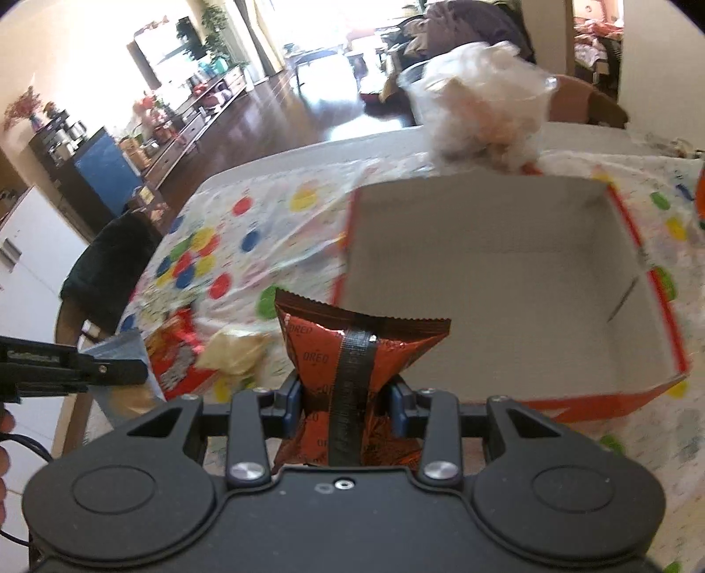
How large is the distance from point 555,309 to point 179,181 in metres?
3.120

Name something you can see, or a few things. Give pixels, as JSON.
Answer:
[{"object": "open red cardboard box", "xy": [652, 309]}]

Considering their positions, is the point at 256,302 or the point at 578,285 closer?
the point at 578,285

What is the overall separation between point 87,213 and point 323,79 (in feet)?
9.504

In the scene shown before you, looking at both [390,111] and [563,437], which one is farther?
[390,111]

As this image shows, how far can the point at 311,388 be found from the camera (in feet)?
0.388

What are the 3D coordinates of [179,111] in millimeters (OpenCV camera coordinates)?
(-1682, -1905, 2594)

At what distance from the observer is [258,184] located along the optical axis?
597 millimetres

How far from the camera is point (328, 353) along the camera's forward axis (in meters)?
0.119

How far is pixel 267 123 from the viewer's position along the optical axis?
9.271 ft

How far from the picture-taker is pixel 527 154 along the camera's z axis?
1.258 feet

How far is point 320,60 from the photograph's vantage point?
3.042 meters

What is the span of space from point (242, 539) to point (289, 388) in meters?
0.073

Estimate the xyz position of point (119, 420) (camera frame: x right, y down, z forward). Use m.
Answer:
(-0.157, 0.083, 0.177)

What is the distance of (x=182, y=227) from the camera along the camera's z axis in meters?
0.596

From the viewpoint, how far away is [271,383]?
347mm

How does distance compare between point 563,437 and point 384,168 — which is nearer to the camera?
point 563,437

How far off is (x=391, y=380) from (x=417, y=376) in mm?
201
